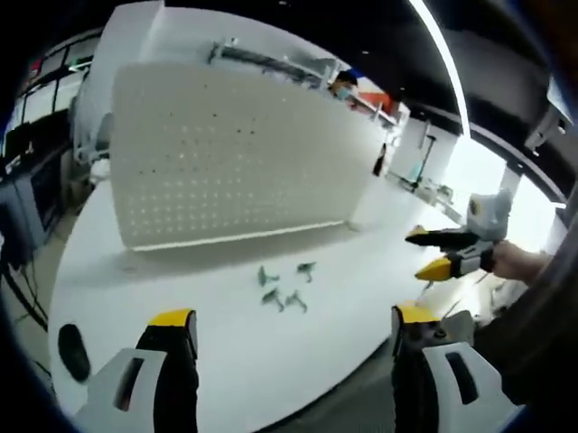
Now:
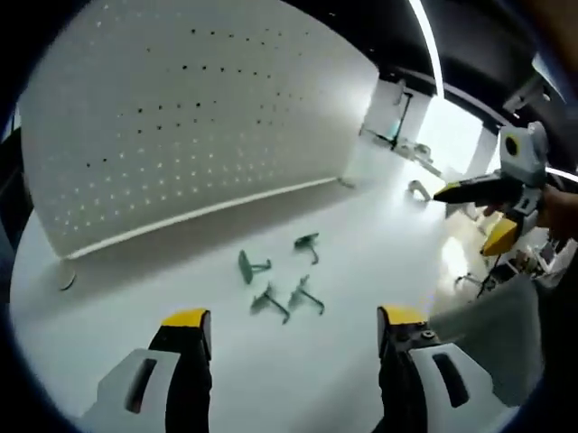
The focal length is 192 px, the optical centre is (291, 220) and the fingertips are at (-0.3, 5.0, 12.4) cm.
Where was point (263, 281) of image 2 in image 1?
[271, 289]
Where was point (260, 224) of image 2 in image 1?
[274, 251]
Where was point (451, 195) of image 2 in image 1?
[420, 239]
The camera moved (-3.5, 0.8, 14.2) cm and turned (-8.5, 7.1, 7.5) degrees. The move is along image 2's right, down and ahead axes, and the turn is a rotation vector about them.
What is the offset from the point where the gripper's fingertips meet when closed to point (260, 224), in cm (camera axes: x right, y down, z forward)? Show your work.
Match in image 1: (274, 251)
Lens distortion: small
Corrected for the turn = (274, 251) rotated by (8.5, -7.1, -7.5) degrees = (252, 226)
Disparity in x = 252 - 260 = -8 px, too small to triangulate
Estimated depth: about 31.5 cm
Right of the camera = (x - centre x) * depth / focal length = (260 - 291) * 31.5 / 192 = -5.1 cm
Down from the camera = (y - centre y) * depth / focal length = (224 - 220) * 31.5 / 192 = 0.7 cm
From the fingertips = (right, down, depth) - fingertips = (-5.1, 0.7, 31.5) - (-0.3, 5.0, 12.4) = (-4.8, -4.3, 19.1) cm
Would closing now pinch that exact spot? no
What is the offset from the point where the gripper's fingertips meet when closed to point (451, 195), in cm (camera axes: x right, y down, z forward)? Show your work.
Match in image 1: (420, 239)
Lens distortion: too large to triangulate
Estimated depth: about 18.8 cm
Right of the camera: about 21.1 cm
Down from the camera: about -3.4 cm
From the fingertips = (right, down, depth) - fingertips = (21.1, -3.4, 18.8) - (-0.3, 5.0, 12.4) = (21.4, -8.4, 6.4) cm
Would closing now pinch that exact spot? no
